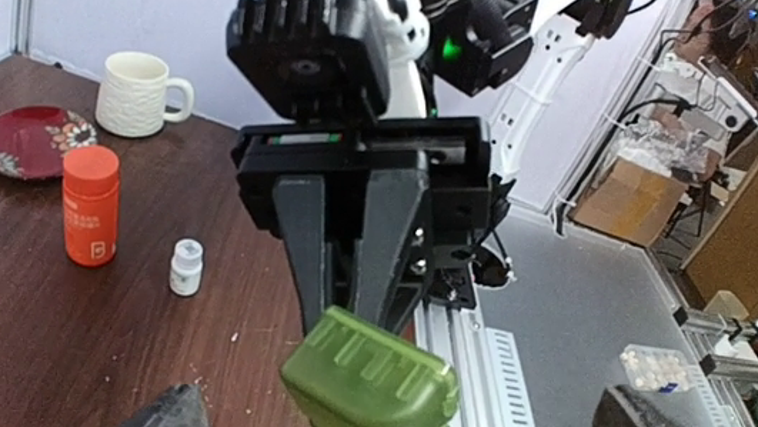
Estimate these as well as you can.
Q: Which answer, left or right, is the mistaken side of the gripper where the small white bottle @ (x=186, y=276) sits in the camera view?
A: right
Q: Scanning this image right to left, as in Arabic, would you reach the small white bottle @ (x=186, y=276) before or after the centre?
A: after
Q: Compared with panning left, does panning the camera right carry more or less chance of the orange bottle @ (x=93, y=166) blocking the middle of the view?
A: less
